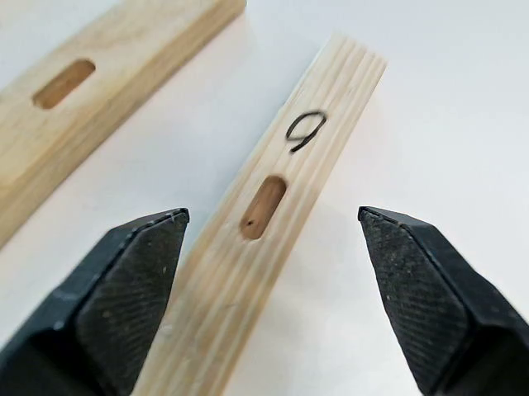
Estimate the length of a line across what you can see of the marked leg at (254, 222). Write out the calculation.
True size ≈ 3.8 cm
Edges: (219, 205), (294, 243)
Apparent size = √((294 − 219)² + (243 − 205)²) = 84 px
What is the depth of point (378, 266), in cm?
8.6
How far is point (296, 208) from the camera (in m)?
0.117
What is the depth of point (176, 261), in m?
0.090
